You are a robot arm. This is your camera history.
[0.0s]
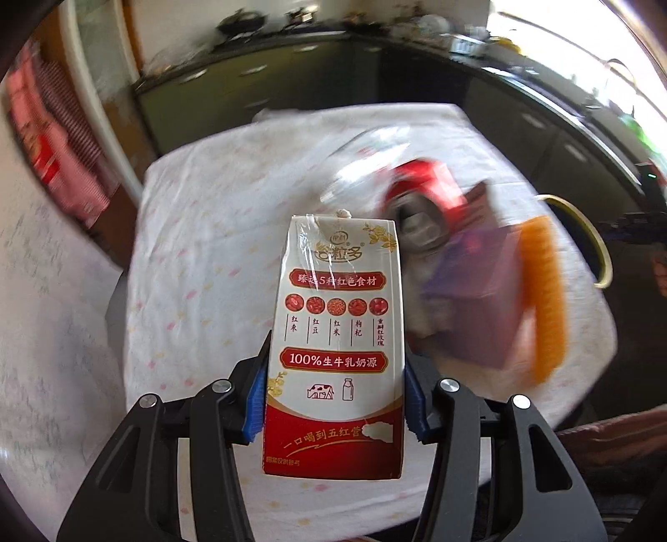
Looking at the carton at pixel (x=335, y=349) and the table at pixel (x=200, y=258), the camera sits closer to the carton.
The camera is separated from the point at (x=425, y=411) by 2.7 inches.
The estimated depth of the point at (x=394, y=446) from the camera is 2.9 inches.
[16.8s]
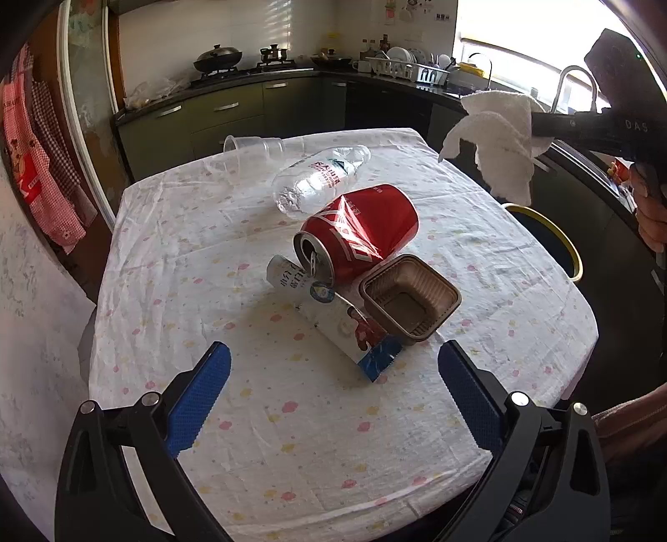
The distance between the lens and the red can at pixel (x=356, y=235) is 8.0 inches.
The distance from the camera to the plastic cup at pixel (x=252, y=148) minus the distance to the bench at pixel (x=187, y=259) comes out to 3.0 inches.
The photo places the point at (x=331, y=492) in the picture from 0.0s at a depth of 5.4 inches.
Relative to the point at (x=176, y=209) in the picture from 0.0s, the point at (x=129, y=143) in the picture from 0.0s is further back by 17.3 inches.
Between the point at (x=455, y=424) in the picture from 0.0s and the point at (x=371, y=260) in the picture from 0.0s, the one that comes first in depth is the point at (x=455, y=424) in the picture from 0.0s.
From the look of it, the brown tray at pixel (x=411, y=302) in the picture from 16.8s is 8.8 inches from the camera.
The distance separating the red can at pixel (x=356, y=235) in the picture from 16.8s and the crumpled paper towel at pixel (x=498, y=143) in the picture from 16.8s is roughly 5.0 inches.
